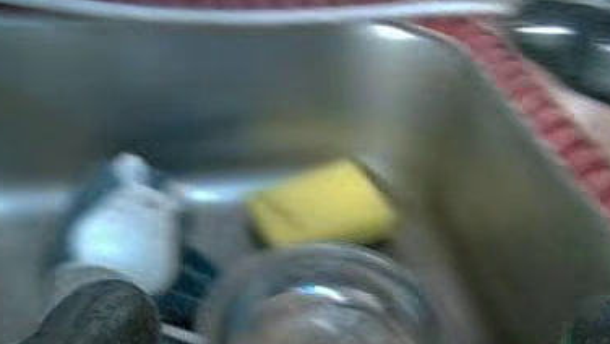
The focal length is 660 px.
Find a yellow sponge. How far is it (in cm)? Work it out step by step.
Location: (326, 205)
Edges: (260, 233), (381, 193)
Apparent span = sqrt((381 - 260)^2 + (233 - 193)^2) = 127 px
Real span ≈ 9.8 cm
Depth = focal length * real span / apparent span = 660 * 9.8 / 127 = 50.9 cm
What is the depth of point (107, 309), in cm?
9.0
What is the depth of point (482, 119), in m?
0.40
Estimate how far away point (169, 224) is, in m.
0.40
